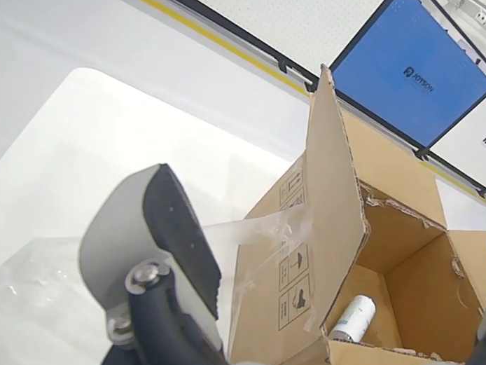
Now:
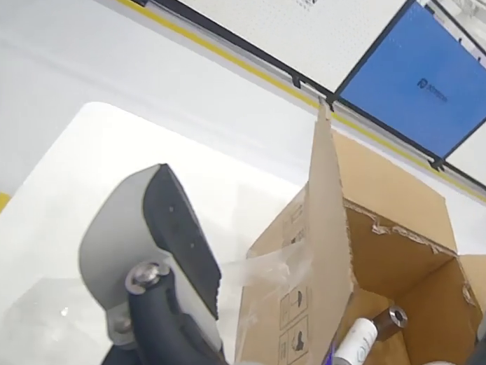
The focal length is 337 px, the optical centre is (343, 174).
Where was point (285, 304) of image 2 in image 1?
[284, 267]
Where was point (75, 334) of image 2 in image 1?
[73, 296]
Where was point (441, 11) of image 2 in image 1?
[430, 0]
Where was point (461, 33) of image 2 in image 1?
[449, 23]
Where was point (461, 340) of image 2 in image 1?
[449, 310]
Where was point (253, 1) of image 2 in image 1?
out of view
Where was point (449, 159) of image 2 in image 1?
[433, 148]
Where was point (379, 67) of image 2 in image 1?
[367, 54]
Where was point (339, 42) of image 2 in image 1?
[327, 27]
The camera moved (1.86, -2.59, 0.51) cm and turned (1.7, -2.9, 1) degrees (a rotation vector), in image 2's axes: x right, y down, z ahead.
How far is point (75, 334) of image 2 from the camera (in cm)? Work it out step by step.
Match in image 1: (73, 296)
Lens distortion: too large to triangulate
Depth ≈ 30.1 cm
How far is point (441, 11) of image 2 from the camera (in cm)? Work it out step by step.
Match in image 1: (430, 0)
Lens distortion: small
Without the rotation = (430, 0) rotated by (-1.7, 2.9, -1) degrees = (444, 9)
Shift in x = 444 − 441 = 3 px, too small to triangulate
Depth ≈ 247.9 cm
